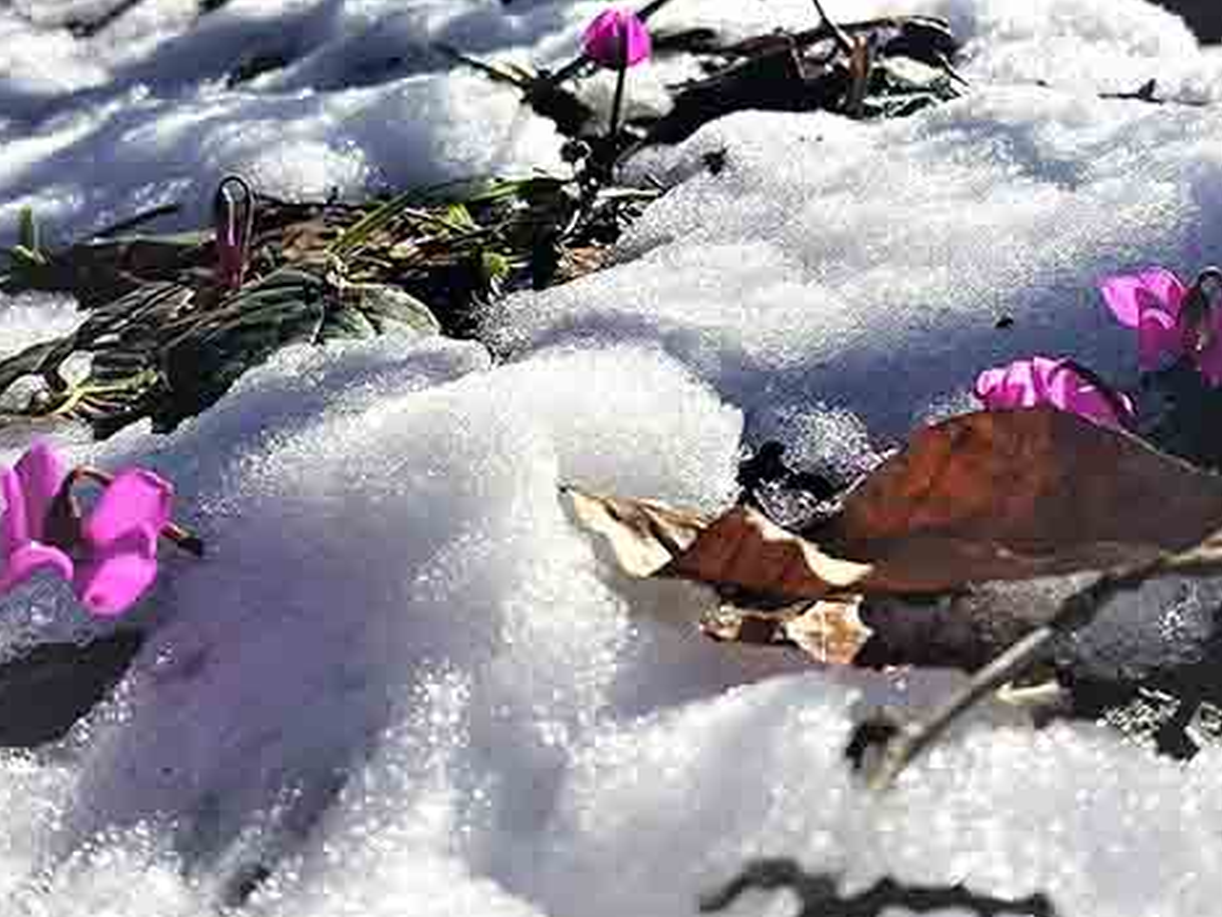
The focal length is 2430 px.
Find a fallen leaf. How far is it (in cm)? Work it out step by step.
Pixel: (797, 628)
Edge pixels: (701, 623), (873, 633)
Size in pixels = √((873 − 701)² + (633 − 623)²) = 172 px
Actual size ≈ 2.3 cm
Depth = focal length × actual size / size in pixels = 2430 × 2.3 / 172 = 32.5 cm
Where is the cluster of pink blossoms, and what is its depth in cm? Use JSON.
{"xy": [1158, 343], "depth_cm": 37.2}
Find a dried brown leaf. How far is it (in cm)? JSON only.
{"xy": [1030, 492], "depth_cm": 33.7}
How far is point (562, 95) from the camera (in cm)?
53.8
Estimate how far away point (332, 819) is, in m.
0.310
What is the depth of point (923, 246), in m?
0.420
